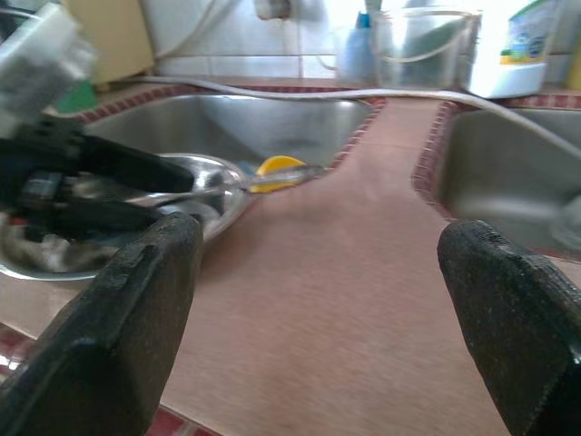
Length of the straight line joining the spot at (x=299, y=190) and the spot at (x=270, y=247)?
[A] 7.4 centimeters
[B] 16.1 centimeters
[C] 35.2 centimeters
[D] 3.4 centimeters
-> A
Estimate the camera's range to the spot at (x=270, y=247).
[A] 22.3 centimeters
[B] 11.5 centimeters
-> A
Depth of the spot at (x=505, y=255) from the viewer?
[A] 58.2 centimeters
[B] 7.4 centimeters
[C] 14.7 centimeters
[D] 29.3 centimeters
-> B
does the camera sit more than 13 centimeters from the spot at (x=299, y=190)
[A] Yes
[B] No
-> A
